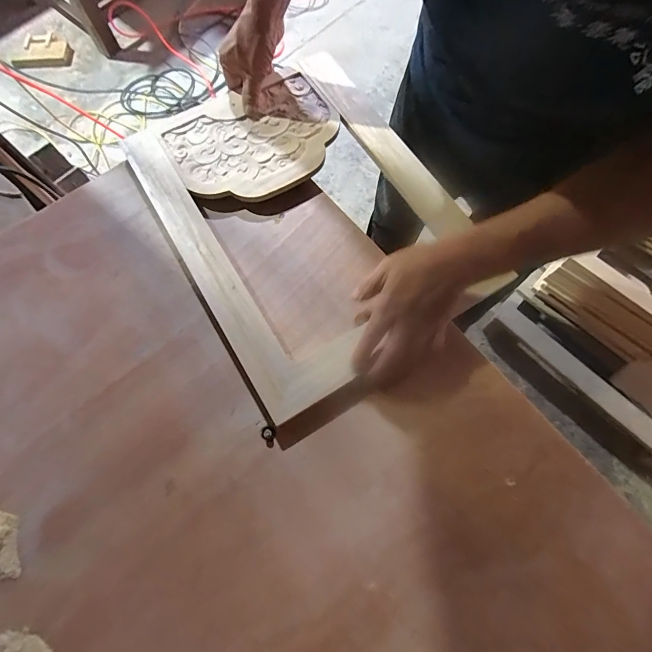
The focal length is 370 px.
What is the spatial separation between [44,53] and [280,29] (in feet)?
6.79

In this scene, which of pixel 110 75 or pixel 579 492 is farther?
pixel 110 75

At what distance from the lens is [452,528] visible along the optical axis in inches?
15.90

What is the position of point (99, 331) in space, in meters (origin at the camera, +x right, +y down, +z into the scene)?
(-0.293, 0.007, 0.485)

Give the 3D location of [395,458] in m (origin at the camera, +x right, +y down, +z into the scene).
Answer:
(0.078, 0.150, 0.424)

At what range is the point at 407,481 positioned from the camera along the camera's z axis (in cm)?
41.5

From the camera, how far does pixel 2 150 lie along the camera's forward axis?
1124 millimetres

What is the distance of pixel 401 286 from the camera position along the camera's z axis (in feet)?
1.35

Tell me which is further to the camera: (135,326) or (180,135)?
(180,135)

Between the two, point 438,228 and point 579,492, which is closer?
point 579,492

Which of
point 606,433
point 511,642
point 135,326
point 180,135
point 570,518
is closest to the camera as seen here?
point 511,642

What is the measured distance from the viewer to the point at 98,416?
0.44m

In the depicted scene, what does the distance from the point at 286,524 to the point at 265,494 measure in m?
0.04

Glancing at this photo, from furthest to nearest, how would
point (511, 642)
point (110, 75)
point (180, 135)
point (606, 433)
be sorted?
point (110, 75), point (606, 433), point (180, 135), point (511, 642)

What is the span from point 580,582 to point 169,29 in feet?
8.35

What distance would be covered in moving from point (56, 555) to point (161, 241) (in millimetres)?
388

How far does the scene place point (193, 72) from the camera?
1740 mm

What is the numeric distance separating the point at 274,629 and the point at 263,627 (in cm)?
1.1

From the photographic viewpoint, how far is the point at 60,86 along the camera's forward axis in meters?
1.73

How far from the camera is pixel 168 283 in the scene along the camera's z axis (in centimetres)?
50.9

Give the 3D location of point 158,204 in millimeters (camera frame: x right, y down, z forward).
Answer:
(-232, -168, 518)

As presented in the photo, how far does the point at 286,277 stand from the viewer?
0.50 meters

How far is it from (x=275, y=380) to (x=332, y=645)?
27.3cm
